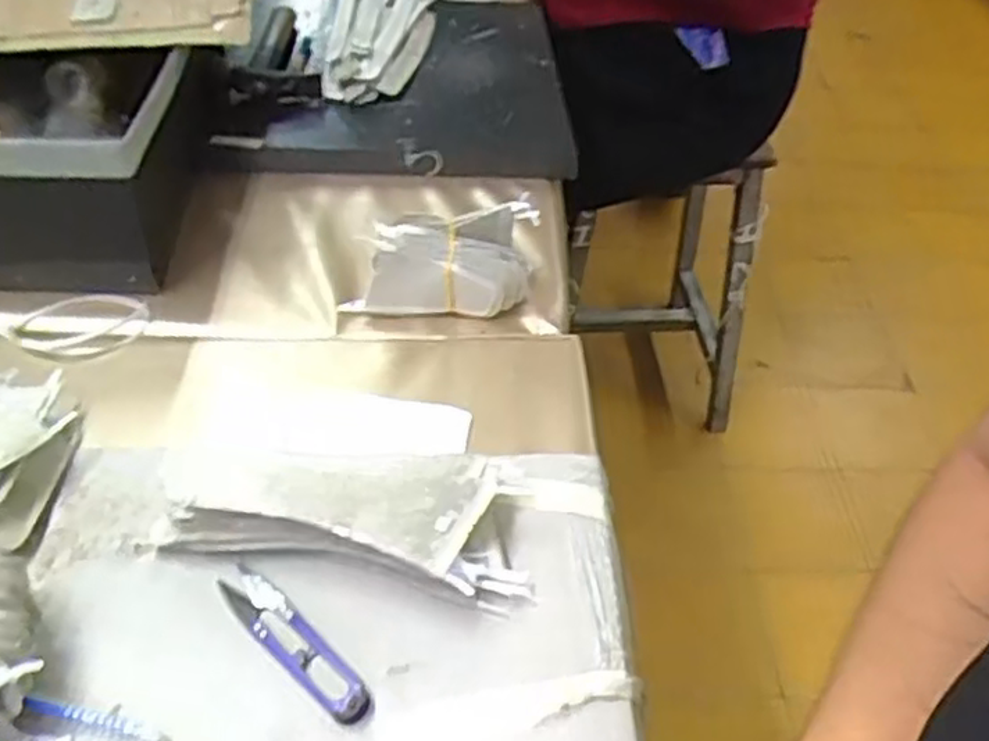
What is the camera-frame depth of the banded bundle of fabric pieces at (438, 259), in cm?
61.0
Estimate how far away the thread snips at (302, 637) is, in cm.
42.1
